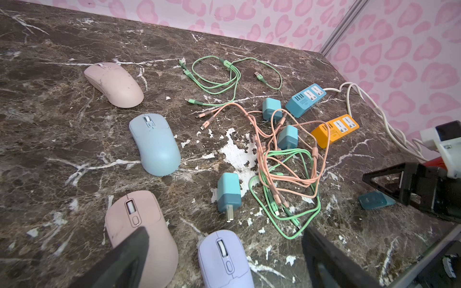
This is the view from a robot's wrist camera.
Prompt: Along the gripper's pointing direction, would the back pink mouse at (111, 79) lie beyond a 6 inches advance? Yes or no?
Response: Yes.

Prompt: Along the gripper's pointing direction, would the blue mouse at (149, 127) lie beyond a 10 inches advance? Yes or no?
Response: No.

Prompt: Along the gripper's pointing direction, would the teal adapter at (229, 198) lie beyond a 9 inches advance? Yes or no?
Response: No.

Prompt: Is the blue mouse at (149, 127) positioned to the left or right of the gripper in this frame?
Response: It's left for the blue mouse at (149, 127).

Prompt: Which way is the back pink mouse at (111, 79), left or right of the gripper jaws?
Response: The answer is left.

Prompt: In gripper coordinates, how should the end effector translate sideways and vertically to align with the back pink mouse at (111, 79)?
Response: The gripper should go 7.7 inches left and 2.1 inches up.

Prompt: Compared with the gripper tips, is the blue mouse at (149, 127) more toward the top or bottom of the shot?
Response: The blue mouse at (149, 127) is nearer the top of the shot than the gripper tips.

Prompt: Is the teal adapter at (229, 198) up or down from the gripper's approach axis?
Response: To aim directly at the teal adapter at (229, 198), the end effector must shift, in its own frame, down.

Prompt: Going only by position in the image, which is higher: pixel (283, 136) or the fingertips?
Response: In the image, pixel (283, 136) appears higher than the fingertips.

